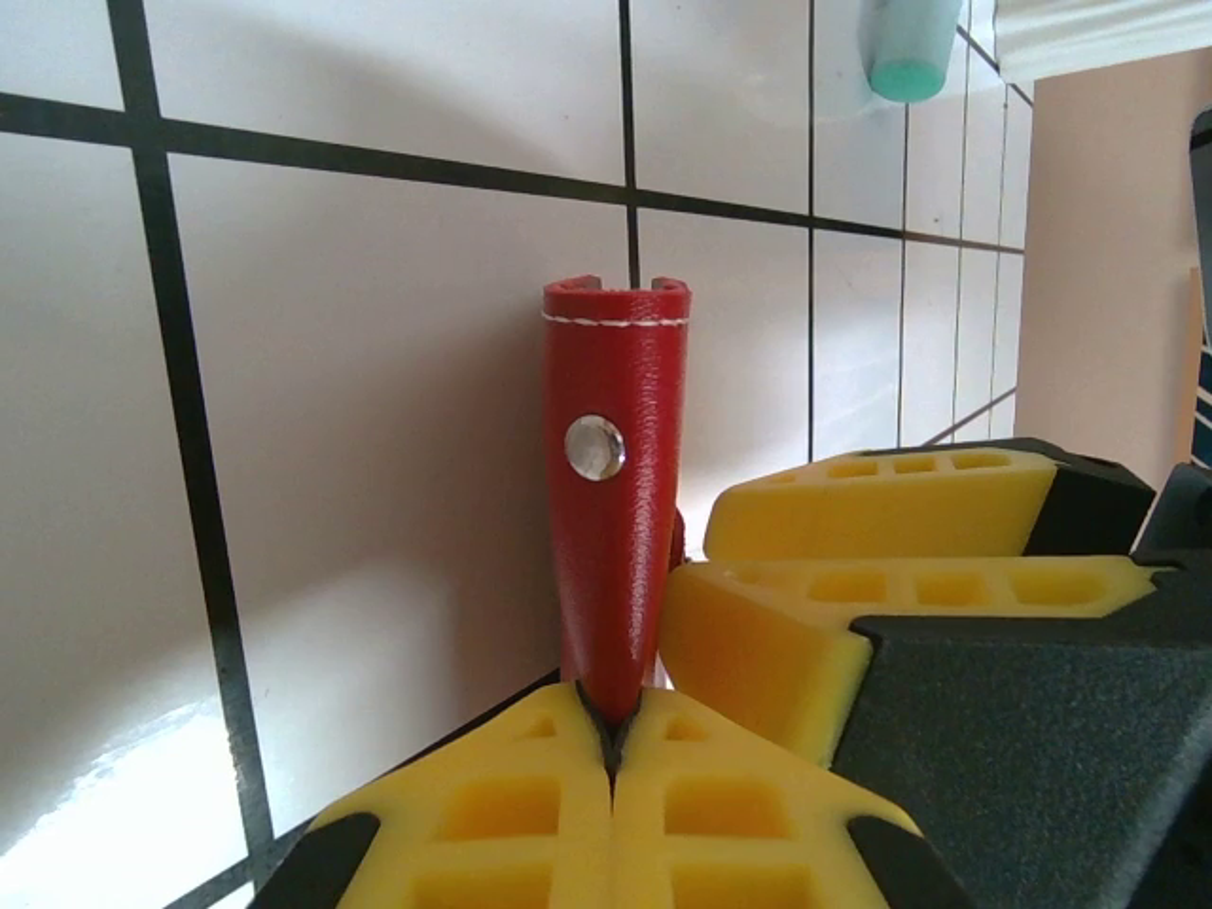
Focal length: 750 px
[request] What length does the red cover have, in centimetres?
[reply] 4.5
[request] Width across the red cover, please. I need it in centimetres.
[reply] 1.3
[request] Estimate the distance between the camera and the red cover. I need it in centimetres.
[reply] 7.5
